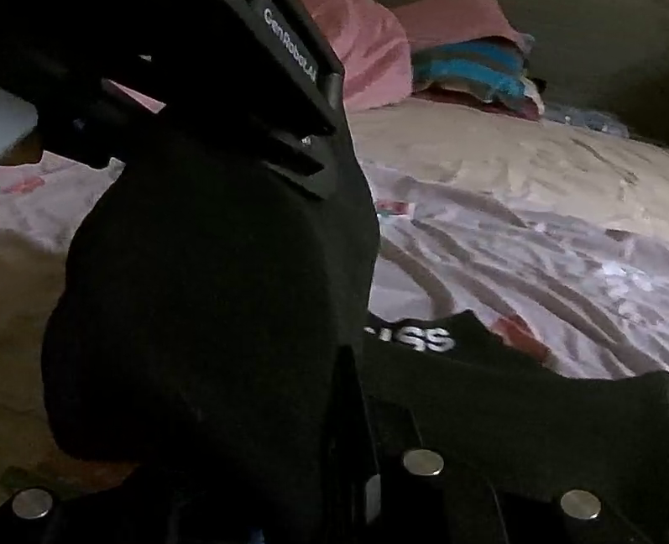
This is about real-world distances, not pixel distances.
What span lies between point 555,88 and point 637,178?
34.41 inches

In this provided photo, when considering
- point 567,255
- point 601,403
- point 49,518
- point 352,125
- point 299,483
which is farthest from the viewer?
point 352,125

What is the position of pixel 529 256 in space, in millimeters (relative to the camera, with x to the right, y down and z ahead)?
(206, -14, 519)

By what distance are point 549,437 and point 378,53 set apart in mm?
1312

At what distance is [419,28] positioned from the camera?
1.579 meters

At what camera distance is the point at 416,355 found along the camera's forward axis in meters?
0.322

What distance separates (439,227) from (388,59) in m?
0.977

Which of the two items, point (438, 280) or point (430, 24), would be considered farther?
point (430, 24)

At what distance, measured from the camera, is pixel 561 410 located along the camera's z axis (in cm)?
27.8

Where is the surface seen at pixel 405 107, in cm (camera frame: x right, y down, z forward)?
(20.5, -46.1, 139.2)

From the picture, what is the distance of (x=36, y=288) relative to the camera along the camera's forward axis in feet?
1.109

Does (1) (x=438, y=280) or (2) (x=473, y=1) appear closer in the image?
(1) (x=438, y=280)

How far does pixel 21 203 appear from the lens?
504 mm

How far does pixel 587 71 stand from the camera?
66.06 inches

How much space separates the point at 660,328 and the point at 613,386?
170mm

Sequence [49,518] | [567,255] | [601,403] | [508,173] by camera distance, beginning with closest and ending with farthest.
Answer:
[49,518], [601,403], [567,255], [508,173]

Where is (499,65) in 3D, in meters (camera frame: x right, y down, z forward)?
(0.540, -0.655, 1.513)

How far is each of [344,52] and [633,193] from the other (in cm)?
74.9

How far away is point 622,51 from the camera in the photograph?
1.614m

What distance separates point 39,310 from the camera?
318 mm

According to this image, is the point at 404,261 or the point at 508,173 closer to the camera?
the point at 404,261

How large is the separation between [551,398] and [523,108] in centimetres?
146.3

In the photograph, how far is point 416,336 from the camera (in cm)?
34.0
